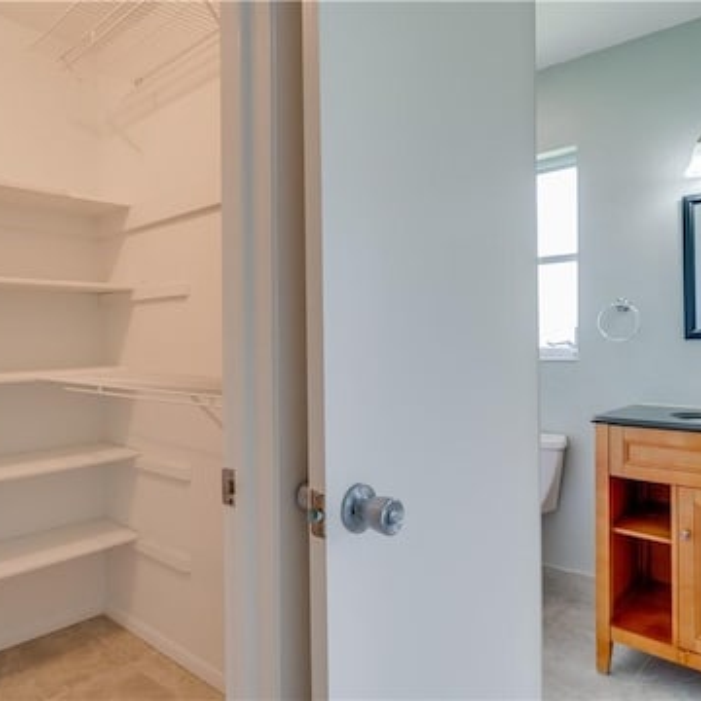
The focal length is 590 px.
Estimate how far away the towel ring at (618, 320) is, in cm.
259.2
